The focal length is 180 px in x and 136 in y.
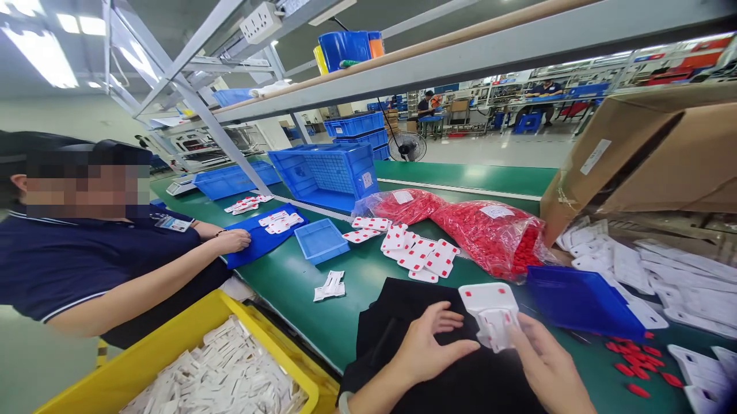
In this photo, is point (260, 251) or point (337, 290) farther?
point (260, 251)

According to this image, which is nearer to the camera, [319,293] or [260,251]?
[319,293]

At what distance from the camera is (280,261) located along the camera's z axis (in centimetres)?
61.5

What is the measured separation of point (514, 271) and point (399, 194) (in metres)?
0.44

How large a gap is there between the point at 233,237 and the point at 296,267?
0.757 feet

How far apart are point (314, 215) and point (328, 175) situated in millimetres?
298

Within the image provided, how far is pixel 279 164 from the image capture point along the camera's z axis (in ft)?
2.84

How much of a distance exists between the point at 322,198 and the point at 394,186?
0.45 metres

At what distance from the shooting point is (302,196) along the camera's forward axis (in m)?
1.01

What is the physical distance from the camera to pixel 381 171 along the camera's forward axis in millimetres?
1467

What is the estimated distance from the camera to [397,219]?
686 mm

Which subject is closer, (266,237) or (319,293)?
(319,293)

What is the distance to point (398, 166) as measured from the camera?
5.057ft

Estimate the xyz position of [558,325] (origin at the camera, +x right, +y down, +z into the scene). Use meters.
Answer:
(0.332, 0.277, 0.319)

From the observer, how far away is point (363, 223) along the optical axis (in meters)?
0.66

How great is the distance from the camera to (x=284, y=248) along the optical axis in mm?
670

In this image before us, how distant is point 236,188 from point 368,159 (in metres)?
1.12

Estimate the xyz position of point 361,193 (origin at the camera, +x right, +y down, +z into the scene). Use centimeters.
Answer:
(-4.0, -7.8, 70.2)

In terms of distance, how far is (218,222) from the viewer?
90.0cm

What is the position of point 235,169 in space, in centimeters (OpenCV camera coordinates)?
(-100.5, -37.7, 132.2)

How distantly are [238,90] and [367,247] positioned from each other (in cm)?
89.1
